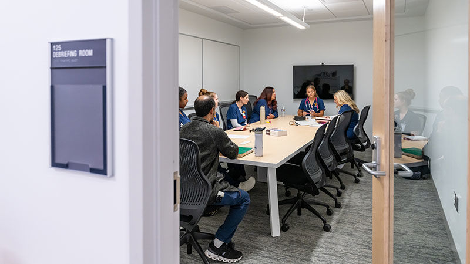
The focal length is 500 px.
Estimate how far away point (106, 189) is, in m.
2.88
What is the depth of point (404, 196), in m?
3.51
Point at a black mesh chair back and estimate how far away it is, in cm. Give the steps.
Location: (191, 185)
Edges: (190, 141), (191, 229)
Size in pixels = sqrt((191 - 190)^2 + (229 - 141)^2) = 88 px
Physical size: about 76.6 cm
Distance = focal length * physical size / size in pixels = 500 * 76.6 / 88 = 435.2 cm
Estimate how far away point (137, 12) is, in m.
2.75
